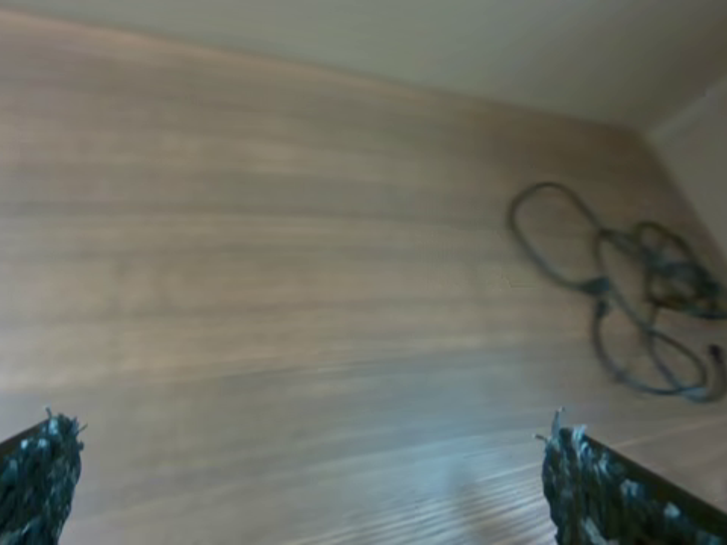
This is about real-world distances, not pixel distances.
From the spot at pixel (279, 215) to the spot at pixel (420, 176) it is 8.0 in.
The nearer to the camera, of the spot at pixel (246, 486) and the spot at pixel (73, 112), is the spot at pixel (246, 486).
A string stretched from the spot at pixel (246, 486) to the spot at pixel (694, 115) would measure 38.5 in.
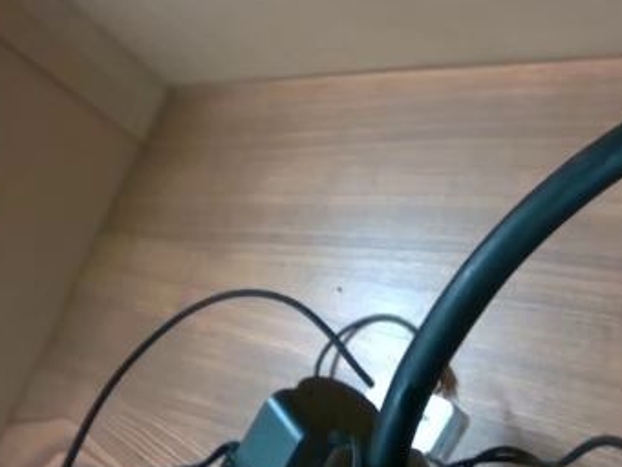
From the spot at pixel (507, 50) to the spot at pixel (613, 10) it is 5.0 in.
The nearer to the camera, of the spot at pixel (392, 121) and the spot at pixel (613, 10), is the spot at pixel (613, 10).
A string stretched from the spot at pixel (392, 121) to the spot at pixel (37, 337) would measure 24.7 in.
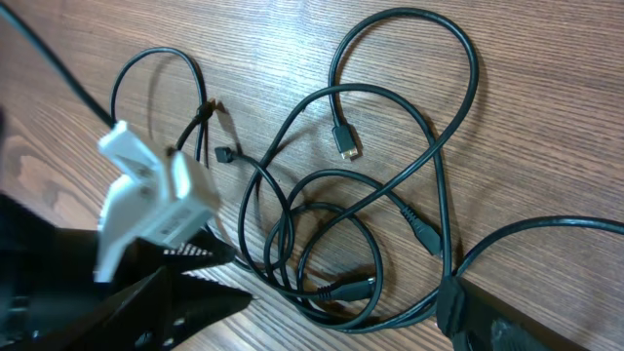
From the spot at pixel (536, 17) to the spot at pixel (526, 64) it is 1.2 in.
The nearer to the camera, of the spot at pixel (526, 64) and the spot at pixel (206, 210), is the spot at pixel (206, 210).
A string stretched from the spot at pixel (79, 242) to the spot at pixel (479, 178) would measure 9.9 in.
